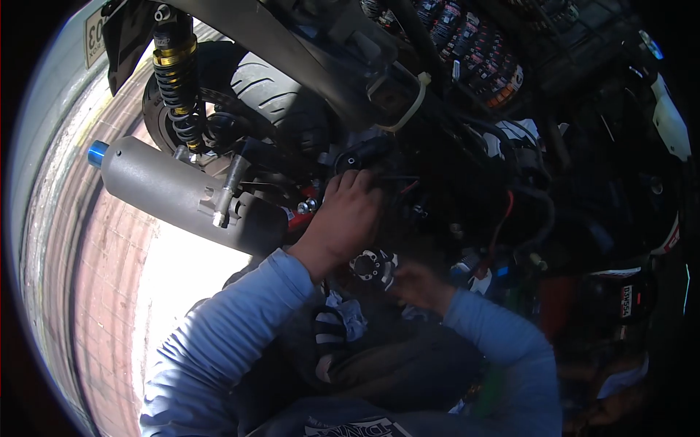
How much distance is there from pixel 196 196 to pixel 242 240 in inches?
4.39

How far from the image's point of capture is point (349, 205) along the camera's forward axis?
28.7 centimetres

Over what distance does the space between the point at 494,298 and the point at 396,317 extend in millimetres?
613

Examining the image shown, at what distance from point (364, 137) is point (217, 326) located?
37.0 cm

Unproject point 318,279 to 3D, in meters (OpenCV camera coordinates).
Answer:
(-0.043, 0.080, 0.256)

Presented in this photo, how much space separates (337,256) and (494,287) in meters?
0.976

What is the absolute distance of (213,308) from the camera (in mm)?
193

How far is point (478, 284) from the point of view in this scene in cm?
87.0

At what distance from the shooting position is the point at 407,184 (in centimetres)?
38.1

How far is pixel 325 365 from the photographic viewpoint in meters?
0.529

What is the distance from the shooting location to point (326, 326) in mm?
619

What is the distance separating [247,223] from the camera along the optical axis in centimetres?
34.7

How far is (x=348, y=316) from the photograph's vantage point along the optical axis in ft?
2.204

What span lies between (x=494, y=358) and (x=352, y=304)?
49.3 centimetres

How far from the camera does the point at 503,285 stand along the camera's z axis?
87.4cm

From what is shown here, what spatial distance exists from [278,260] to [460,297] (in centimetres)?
29.6

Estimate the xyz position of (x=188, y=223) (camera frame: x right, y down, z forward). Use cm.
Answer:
(-26.8, 1.8, 28.7)

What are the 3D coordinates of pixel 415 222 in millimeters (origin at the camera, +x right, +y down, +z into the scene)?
(107, 18, 389)
